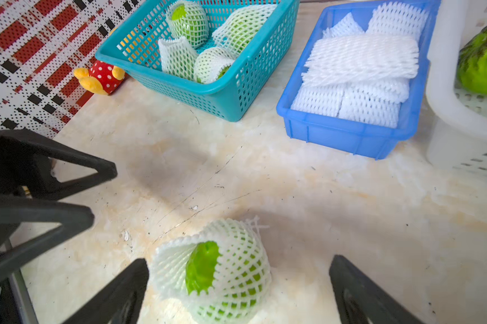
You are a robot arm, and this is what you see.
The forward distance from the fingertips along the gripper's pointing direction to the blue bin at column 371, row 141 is 12.5 centimeters.
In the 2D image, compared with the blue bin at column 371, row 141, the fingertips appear lower.
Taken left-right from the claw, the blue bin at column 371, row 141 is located 14.2 centimeters right.
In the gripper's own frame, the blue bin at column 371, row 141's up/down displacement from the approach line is 2.0 centimeters up.
